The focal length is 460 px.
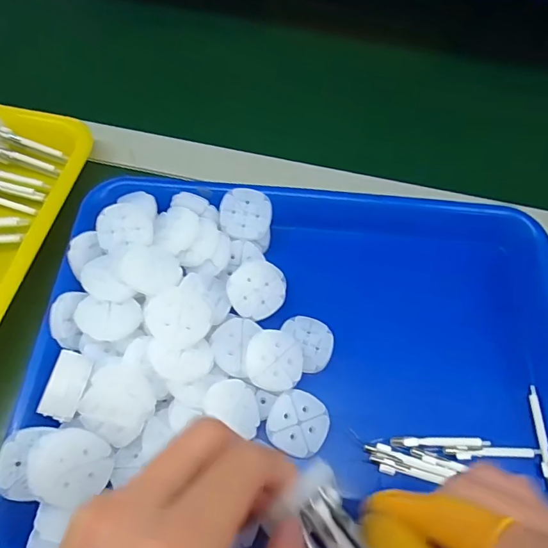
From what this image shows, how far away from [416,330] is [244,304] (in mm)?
129

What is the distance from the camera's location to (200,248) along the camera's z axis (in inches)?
11.86

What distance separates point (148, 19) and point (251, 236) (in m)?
0.57

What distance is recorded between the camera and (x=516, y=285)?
31.2cm

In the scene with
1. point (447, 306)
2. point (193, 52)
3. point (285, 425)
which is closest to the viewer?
point (285, 425)

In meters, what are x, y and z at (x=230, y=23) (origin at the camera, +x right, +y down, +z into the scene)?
(-0.070, -0.405, 0.738)

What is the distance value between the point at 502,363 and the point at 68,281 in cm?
28.5

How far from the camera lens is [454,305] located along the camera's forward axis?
32.5 cm

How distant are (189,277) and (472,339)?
0.646 ft

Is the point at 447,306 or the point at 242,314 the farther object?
the point at 447,306

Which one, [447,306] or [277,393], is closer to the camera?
[277,393]

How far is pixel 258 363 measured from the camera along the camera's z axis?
0.864ft

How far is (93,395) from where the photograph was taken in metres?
0.24

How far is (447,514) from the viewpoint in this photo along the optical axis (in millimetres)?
167

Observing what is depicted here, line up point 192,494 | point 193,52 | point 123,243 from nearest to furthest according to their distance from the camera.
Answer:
point 192,494 → point 123,243 → point 193,52

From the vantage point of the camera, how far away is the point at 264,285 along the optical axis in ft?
0.97

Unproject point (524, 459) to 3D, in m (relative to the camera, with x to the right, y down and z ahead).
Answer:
(0.149, 0.110, 0.272)

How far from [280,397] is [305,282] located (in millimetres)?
97

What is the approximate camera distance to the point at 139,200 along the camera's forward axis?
1.030ft

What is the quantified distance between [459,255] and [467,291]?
27 mm

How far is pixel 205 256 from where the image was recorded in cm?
30.2

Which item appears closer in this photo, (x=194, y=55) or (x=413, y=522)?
(x=413, y=522)

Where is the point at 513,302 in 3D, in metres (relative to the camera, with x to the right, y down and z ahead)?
(0.162, 0.019, 0.309)
